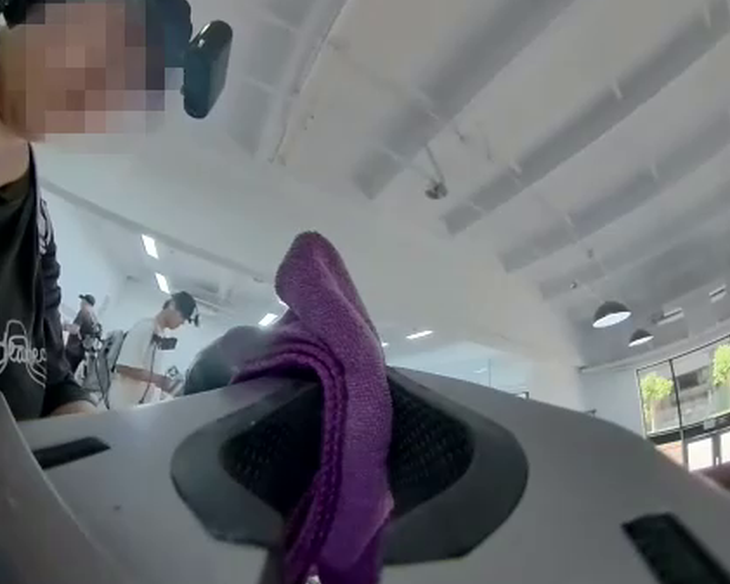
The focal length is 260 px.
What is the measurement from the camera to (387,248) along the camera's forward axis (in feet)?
11.023

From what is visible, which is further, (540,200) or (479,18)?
(540,200)

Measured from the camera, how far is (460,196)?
10.872 ft

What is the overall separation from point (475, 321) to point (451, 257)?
1102 millimetres

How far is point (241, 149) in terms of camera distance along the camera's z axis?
98.25 inches

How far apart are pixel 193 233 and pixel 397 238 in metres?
2.479

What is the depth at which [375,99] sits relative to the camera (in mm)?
2101

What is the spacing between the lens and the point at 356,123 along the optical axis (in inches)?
93.06

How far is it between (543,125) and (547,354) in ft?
15.230

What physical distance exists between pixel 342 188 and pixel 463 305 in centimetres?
253.5

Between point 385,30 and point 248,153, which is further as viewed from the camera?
point 248,153

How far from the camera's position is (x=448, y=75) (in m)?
1.820

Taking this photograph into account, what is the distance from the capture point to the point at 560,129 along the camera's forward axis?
2.168 meters

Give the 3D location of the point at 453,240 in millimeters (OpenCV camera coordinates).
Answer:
(1433, -808, 4043)

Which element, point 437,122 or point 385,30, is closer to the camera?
point 385,30

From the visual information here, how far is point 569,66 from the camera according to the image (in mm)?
1524

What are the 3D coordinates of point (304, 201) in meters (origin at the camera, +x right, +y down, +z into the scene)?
(-0.696, -1.016, 2.800)
